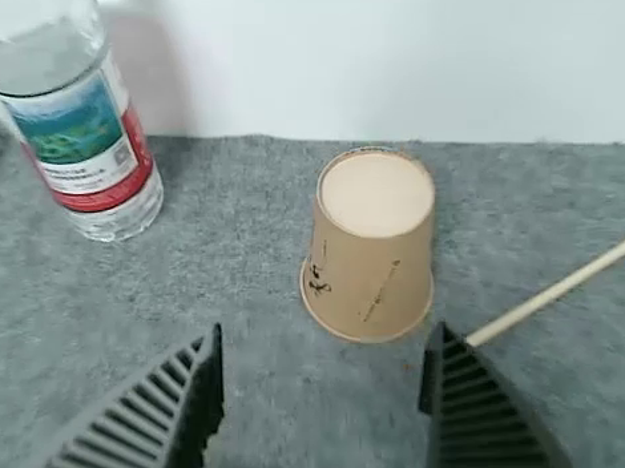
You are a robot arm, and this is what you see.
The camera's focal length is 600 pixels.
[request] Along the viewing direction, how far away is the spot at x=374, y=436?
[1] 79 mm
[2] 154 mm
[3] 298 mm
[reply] 3
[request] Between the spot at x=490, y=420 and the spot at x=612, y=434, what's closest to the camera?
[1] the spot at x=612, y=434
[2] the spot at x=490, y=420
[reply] 2
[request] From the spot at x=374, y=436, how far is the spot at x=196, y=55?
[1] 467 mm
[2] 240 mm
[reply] 2
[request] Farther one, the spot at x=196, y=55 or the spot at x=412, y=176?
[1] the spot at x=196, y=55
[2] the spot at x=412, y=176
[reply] 1
